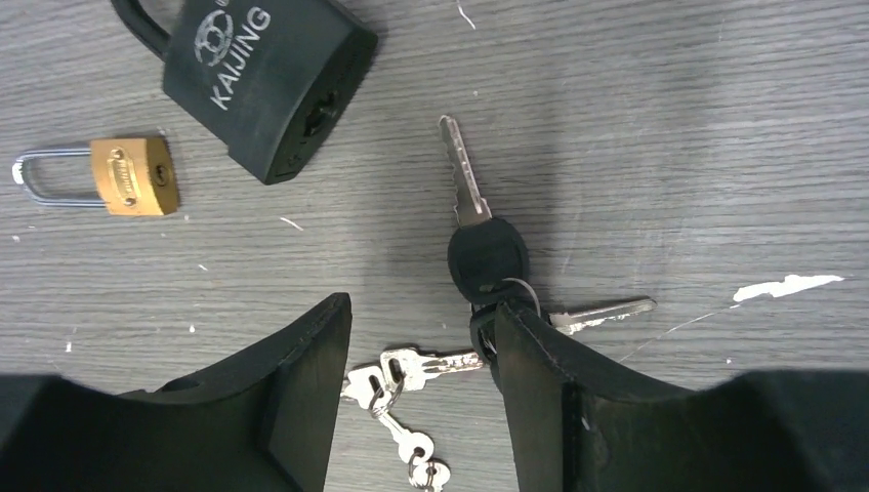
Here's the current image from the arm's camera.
- In standard pixel coordinates, does the black padlock at 266,58 have a larger x-coordinate than the brass padlock at 131,161?
= yes
- Seen by the camera, which item is not farther right, the black-headed metal key at 487,251 or the black padlock at 266,58?
= the black padlock
- If paint floods the photo upward from the bottom, does the black padlock at 266,58 stay clear of it longer than the black-headed metal key at 487,251?
= yes
- If a tool must reach the black-headed metal key at 487,251 from the side not facing the brass padlock at 131,161, is that right or left, from the camera's view?
= right
